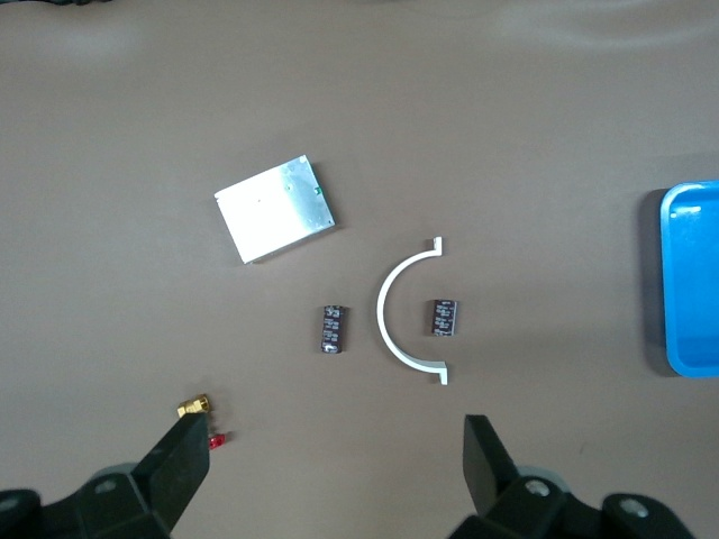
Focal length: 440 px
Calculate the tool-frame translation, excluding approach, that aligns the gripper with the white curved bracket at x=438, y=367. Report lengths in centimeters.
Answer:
Go 11.2 centimeters right and 10.2 centimeters down.
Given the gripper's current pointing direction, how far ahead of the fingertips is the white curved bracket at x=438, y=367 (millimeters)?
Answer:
420 millimeters.
